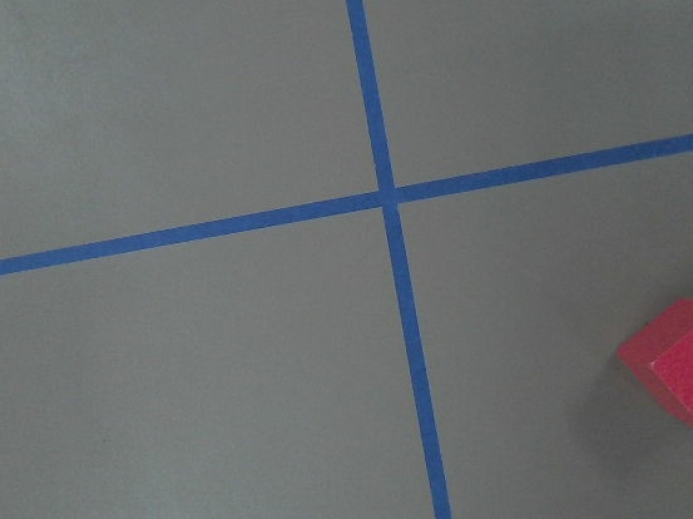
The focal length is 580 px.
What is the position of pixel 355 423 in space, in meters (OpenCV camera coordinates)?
(0.005, 0.101, 0.358)

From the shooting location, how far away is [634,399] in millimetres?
346

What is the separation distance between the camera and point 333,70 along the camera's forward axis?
0.36 meters

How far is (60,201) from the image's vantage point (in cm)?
37.0

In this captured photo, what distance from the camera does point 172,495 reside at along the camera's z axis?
0.37 metres

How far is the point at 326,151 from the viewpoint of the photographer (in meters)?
0.36

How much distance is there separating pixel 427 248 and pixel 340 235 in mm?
54

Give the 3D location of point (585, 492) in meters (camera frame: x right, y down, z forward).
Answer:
(0.144, 0.140, 0.349)

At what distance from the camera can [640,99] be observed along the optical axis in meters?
0.34

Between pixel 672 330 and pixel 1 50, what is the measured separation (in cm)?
43.7

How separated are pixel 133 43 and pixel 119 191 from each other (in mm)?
93

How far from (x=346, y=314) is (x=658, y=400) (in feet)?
0.62

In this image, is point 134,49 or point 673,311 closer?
point 673,311

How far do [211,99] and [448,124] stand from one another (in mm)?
147

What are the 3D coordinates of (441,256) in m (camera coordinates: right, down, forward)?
(0.058, -0.002, 0.353)

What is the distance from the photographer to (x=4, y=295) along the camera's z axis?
1.227 ft

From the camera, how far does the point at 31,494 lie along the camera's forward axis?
37.4cm

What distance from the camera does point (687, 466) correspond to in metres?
0.34

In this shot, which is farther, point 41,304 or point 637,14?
point 41,304

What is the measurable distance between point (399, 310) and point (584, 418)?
128mm
